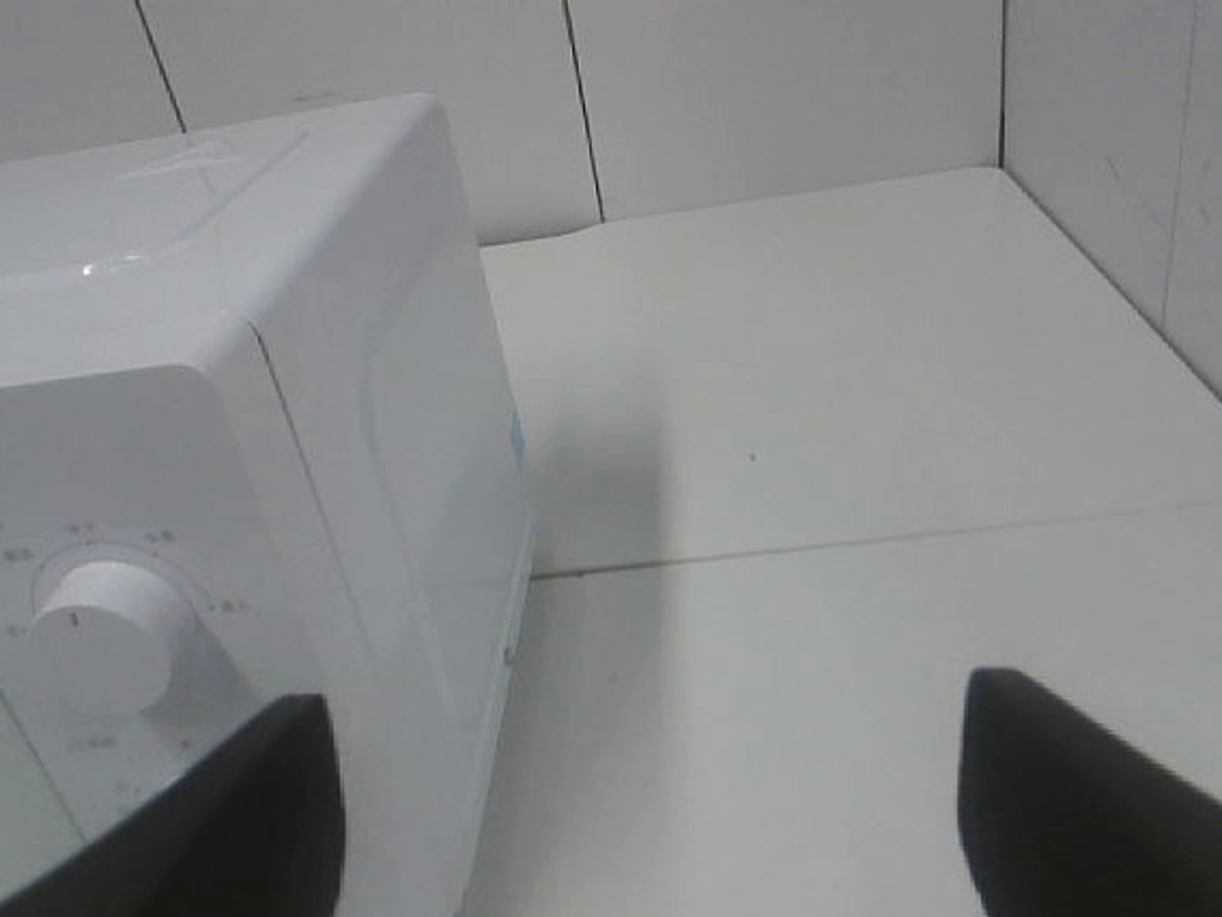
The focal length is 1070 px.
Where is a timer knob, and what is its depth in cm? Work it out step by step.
Location: (112, 633)
Opposite edges: (77, 705), (146, 568)
Apparent size = sqrt((146 - 77)^2 + (705 - 568)^2) = 153 px
Real size: about 3.9 cm
Distance from the camera = focal length * real size / apparent size = 1070 * 3.9 / 153 = 27.3 cm
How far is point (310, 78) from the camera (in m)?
0.831
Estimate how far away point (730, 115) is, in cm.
88.7
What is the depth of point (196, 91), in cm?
83.0
